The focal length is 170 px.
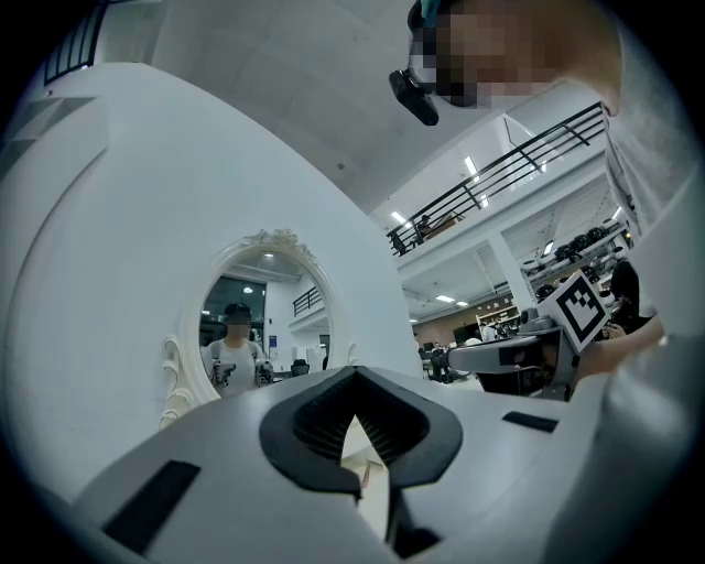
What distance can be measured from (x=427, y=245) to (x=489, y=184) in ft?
6.68

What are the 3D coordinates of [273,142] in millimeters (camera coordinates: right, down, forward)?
(-584, -1051, 968)

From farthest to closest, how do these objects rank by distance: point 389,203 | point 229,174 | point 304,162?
1. point 389,203
2. point 304,162
3. point 229,174

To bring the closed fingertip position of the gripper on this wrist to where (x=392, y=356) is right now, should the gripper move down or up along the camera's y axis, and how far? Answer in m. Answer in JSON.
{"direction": "down", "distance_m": 0.363}

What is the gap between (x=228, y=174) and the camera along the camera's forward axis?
1.965ft

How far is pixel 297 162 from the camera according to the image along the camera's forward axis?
41.87 inches

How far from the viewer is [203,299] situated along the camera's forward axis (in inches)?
15.10

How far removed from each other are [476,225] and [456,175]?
2433mm

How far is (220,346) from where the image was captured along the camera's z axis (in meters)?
0.40

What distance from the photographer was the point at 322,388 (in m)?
0.08

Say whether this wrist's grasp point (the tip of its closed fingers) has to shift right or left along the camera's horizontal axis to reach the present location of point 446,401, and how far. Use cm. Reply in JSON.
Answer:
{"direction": "right", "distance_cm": 3.4}

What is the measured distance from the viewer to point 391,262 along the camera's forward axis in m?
1.43

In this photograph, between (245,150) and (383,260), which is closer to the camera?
(245,150)

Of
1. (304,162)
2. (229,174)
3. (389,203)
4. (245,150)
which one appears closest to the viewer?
(229,174)

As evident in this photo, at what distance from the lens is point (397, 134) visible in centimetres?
337.6

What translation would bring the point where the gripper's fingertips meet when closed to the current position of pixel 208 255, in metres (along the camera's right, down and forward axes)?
(-0.464, -0.138, 0.323)

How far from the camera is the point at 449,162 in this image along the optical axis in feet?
11.79

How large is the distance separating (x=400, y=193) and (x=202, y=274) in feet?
17.46

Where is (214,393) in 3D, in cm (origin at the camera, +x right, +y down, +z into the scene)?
(-35.4, 29.2, 30.5)

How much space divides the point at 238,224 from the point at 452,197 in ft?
14.50

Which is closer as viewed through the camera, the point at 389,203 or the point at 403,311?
the point at 403,311

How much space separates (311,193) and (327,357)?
97.0 centimetres

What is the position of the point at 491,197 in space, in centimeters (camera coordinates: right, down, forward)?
(301.8, -179.6, 269.4)

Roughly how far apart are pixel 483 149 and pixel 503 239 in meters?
3.04

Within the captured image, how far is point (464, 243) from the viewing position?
2876 millimetres

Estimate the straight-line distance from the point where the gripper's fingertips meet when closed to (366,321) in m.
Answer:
0.74

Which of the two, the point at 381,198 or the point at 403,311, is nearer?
the point at 403,311
